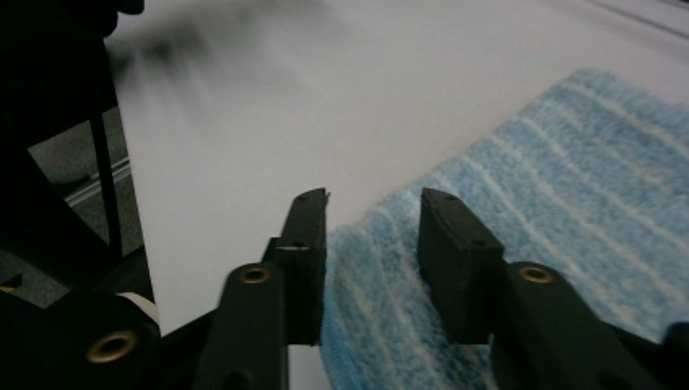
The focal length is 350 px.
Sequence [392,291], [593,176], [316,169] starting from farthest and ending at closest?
[316,169] → [593,176] → [392,291]

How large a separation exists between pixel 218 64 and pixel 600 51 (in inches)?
9.13

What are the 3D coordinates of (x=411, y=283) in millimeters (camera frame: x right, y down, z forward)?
(19, 25, 98)

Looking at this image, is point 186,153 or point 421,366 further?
point 186,153

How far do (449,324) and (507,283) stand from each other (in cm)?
2.0

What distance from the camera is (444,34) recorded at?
0.213 meters

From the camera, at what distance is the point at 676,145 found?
112mm

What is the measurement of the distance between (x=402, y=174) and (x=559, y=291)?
0.344ft

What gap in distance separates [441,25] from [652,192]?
0.511ft

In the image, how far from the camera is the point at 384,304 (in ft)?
0.315

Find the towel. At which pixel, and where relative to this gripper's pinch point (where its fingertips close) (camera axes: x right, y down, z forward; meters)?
(561,187), offset (0.068, -0.009, 0.011)

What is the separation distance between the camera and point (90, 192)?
108.2 cm

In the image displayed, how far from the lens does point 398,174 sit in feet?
0.534

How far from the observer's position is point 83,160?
1177 mm

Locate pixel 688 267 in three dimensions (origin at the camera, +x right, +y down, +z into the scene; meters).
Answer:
(0.095, 0.020, 0.097)

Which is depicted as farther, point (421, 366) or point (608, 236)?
point (608, 236)

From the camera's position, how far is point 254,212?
0.552ft

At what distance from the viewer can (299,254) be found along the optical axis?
0.073m
